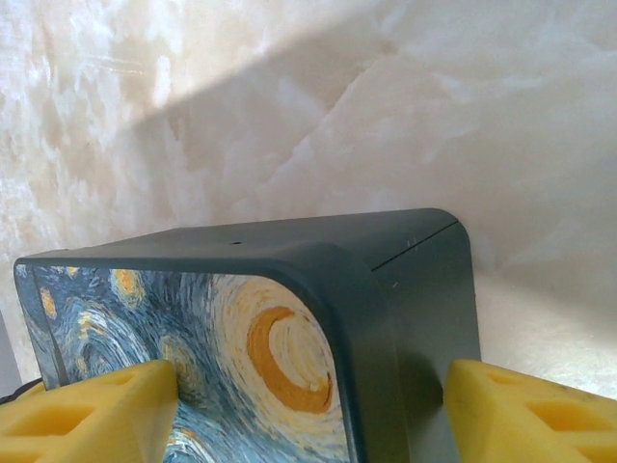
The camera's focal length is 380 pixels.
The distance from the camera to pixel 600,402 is 6.8 cm.
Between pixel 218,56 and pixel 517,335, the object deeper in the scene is pixel 218,56.
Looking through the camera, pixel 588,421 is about 6.7 cm away.
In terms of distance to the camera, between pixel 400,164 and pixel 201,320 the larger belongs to pixel 400,164.
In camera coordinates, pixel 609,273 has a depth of 9.6 cm.
